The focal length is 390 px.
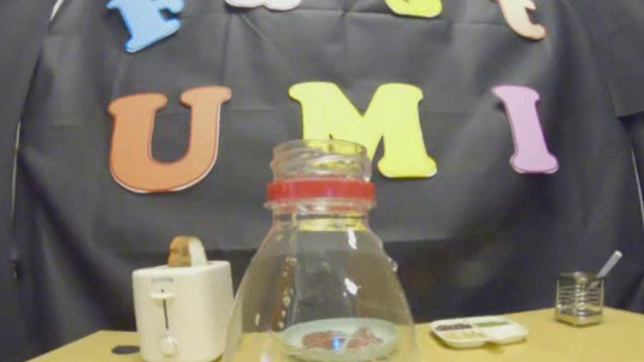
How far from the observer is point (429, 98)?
101.4cm

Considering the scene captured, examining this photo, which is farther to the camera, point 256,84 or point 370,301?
point 256,84

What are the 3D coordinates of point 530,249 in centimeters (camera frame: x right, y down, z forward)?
(54.3, 17.9, 91.3)

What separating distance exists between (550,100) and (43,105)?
1457 mm

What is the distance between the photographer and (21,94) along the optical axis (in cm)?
86.5

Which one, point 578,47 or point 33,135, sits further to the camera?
point 578,47

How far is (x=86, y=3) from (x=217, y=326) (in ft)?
4.25

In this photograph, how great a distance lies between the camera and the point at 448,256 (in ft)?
2.88

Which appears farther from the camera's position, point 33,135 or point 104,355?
point 33,135

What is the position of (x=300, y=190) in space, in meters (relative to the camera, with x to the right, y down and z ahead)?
(-0.006, 0.003, 0.102)

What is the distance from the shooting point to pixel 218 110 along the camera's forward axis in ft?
3.13

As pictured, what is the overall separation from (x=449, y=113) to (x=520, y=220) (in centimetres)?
36.9

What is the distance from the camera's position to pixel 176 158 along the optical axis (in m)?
0.91

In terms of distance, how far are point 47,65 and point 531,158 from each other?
4.658 feet

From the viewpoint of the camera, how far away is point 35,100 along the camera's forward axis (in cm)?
89.6

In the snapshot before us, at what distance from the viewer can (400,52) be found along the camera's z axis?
1.05 metres

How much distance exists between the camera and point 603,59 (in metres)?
1.11
